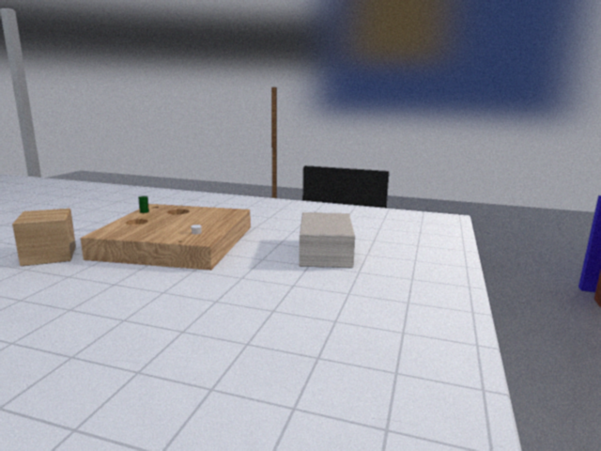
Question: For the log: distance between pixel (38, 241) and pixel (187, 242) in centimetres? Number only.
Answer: 14.5

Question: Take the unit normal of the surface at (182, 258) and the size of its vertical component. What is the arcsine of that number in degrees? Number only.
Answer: 0

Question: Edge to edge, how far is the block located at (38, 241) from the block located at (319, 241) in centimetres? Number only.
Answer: 22.9

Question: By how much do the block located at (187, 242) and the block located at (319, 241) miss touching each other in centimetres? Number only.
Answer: 7.2

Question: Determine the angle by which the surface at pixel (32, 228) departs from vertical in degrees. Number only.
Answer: 0

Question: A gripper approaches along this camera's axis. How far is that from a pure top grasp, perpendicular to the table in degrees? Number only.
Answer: 73

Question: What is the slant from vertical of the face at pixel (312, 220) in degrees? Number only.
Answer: 90

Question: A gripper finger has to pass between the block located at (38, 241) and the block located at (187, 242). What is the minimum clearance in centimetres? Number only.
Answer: 1.1

